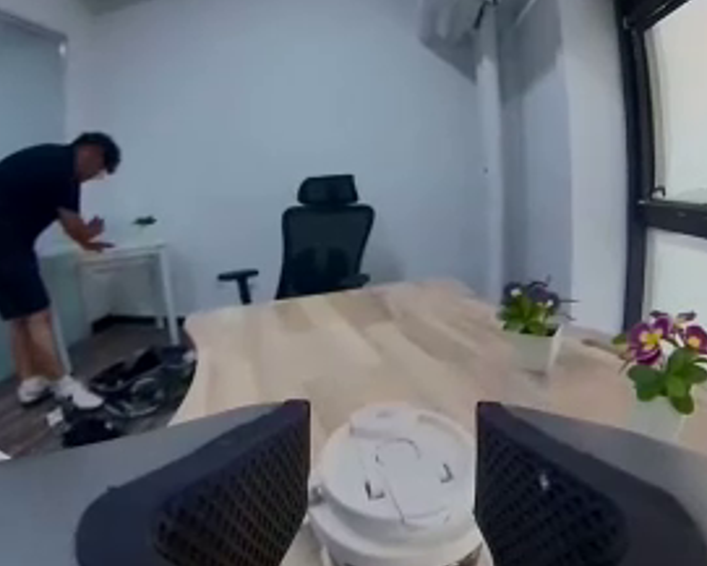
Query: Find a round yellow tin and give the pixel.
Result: This photo doesn't show any round yellow tin.
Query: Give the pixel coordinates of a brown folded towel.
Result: I can't see the brown folded towel here.
Query: Taking depth into account, what's the distance between the spot at (590, 298) and the spot at (212, 168)? Round it.
Result: Approx. 247 cm.
Query: Where in the image do you see any cup, and how far from the camera (in centimeters)?
Result: (400, 556), 15 cm
Query: Please report the distance between the lens and the spot at (627, 113). Round it.
Result: Approx. 126 cm.
